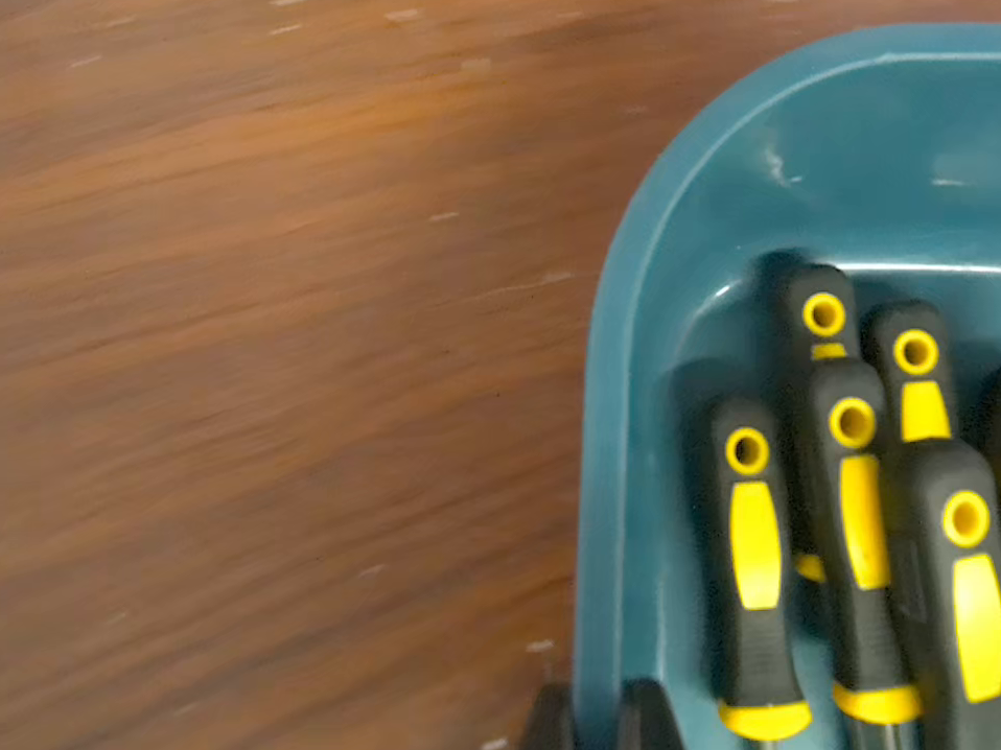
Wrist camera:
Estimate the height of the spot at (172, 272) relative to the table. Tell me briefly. The spot at (172, 272) is 0.0 centimetres above the table.
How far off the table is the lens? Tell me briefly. The camera is 15.8 centimetres above the table.
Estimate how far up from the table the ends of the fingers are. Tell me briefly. The fingertips are 5.4 centimetres off the table.
